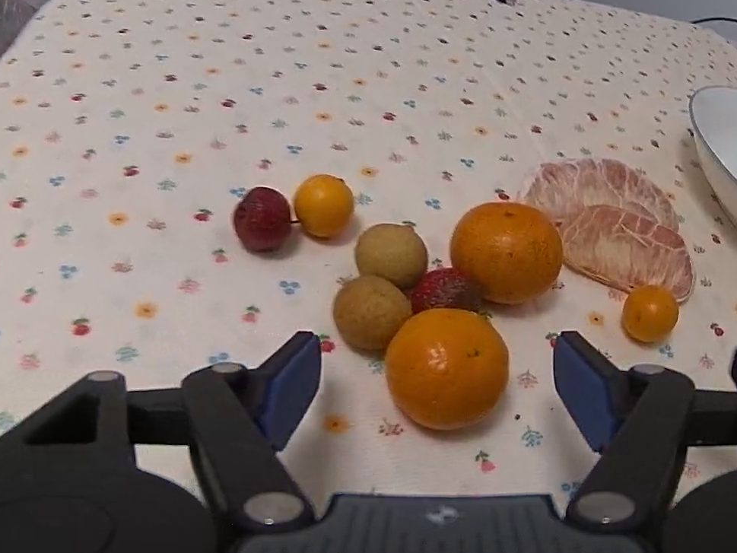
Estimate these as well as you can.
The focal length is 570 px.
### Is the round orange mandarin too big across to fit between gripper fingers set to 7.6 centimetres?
no

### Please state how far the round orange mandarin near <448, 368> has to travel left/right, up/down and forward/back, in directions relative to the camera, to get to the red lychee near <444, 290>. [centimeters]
0.1 left, 1.8 up and 3.3 forward

